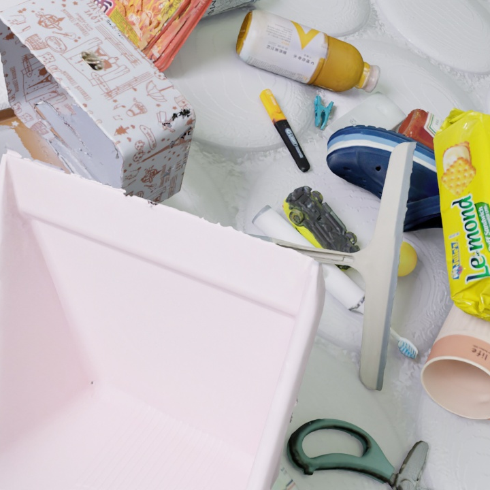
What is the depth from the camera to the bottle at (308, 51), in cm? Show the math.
Edge pixels: (238, 31), (378, 80)
Physical span across the line of sight ≈ 19.2 cm
Span in the image = √((378 - 238)² + (80 - 31)²) = 148 px
Focal length ≈ 620 px
Distance = focal length × physical span / span in the image = 620 × 19.2 / 148 = 80.4 cm
